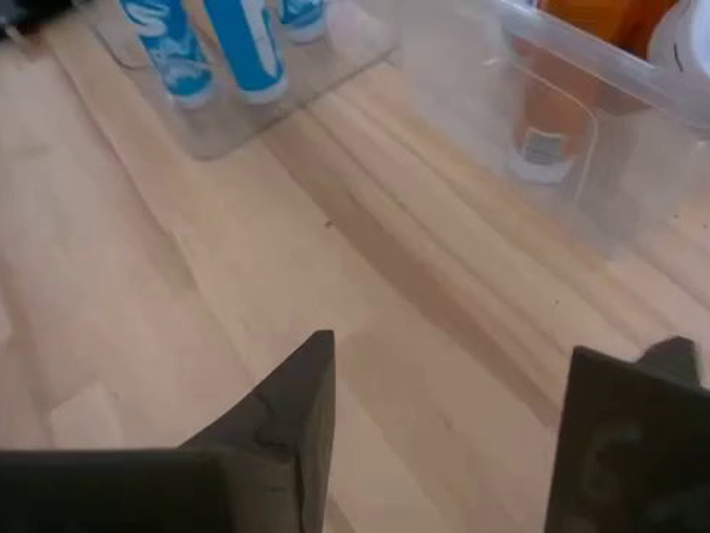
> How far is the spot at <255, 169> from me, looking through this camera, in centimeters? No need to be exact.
41
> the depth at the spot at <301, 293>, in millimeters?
348
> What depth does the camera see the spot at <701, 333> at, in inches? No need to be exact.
12
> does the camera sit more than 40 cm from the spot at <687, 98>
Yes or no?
no
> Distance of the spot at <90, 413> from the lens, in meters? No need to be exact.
0.32
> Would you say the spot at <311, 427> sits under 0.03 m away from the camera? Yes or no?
no
